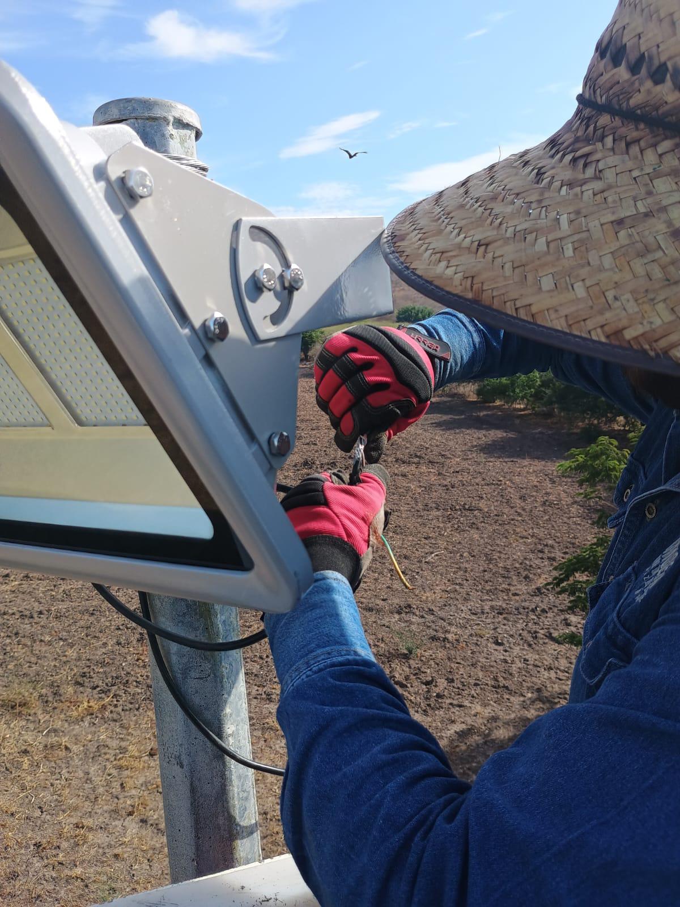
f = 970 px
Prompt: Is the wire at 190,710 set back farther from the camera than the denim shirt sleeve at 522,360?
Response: No

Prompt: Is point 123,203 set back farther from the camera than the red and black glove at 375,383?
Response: No

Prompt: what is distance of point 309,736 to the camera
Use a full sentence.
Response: Point 309,736 sits 74.7 cm from the camera.

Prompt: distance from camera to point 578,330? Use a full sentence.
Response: Along the camera's viewing axis, point 578,330 is 72.5 cm out.

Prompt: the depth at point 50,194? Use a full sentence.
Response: The camera is separated from point 50,194 by 64.4 cm.

